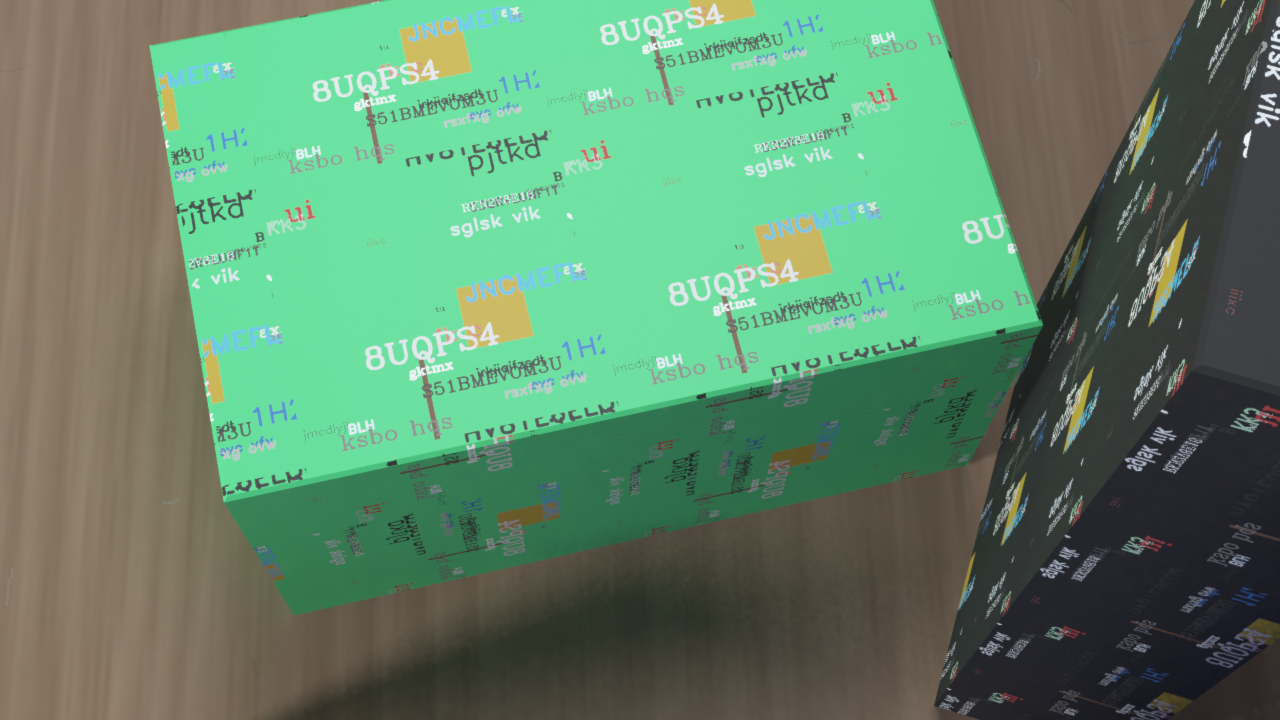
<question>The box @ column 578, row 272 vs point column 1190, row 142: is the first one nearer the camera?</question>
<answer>no</answer>
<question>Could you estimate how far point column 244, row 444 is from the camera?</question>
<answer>Somewhere near 13.5 inches.</answer>
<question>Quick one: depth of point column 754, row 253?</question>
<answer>Looks like 14.1 inches.</answer>
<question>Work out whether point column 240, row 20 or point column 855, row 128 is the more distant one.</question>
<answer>Point column 240, row 20 is the farther one.</answer>
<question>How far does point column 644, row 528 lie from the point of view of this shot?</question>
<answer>Approximately 16.3 inches.</answer>
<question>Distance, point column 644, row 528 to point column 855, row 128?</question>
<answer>approx 4.0 inches</answer>
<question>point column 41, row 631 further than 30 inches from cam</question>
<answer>no</answer>
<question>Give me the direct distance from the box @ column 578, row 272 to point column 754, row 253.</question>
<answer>Estimated: 1.3 inches.</answer>
